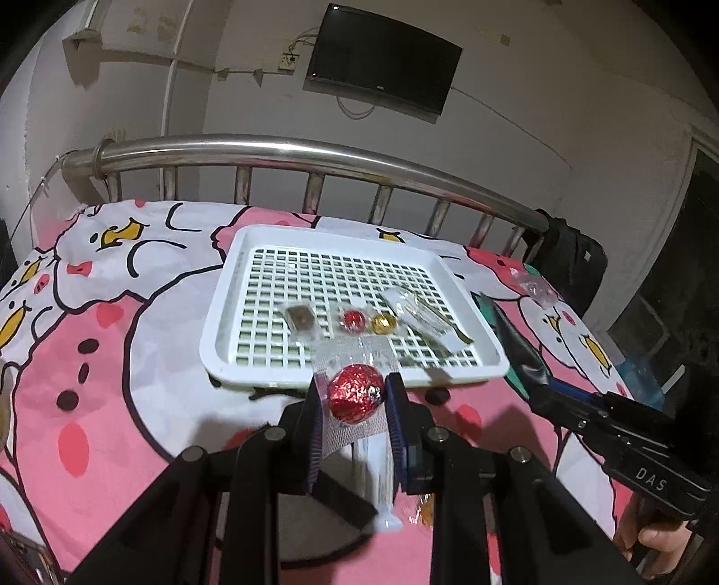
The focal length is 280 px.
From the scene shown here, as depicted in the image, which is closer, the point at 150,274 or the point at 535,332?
the point at 150,274

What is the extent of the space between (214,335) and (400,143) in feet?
5.03

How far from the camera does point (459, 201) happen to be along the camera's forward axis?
546mm

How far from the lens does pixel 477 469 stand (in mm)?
60

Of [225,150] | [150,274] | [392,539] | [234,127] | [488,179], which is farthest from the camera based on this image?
[488,179]

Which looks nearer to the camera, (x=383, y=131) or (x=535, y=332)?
(x=535, y=332)

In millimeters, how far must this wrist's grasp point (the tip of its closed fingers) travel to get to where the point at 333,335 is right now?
147

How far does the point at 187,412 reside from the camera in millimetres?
181

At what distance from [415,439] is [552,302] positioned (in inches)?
23.76

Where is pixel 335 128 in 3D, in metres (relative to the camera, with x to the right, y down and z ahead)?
(-0.105, -0.962, 1.239)

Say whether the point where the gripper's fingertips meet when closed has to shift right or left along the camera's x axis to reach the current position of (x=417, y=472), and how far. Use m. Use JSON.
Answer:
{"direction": "right", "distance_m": 0.018}

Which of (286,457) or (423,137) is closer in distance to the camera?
(286,457)

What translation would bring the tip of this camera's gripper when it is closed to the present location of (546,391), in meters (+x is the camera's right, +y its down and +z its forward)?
(0.115, 0.014, 0.002)

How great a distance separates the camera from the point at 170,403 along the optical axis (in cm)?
18.0

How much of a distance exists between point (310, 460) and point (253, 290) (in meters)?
0.25

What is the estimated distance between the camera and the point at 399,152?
1.38 meters

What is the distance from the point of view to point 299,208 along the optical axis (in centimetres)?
148.7

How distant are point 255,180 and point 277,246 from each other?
121.1cm

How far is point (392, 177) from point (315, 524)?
1.738 feet

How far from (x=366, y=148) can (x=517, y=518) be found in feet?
5.28

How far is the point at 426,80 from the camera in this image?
103.1cm

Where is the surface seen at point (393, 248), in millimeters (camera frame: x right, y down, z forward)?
(60, -97, 421)

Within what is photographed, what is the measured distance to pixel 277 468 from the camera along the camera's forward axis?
69 millimetres

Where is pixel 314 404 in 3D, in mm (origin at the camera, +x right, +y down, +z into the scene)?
(-15, 34, 96)

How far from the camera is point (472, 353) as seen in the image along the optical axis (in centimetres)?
31.2

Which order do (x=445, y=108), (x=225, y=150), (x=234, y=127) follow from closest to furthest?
1. (x=225, y=150)
2. (x=234, y=127)
3. (x=445, y=108)

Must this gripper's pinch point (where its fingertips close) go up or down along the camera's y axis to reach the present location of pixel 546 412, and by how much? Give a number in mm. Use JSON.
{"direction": "down", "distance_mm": 27}
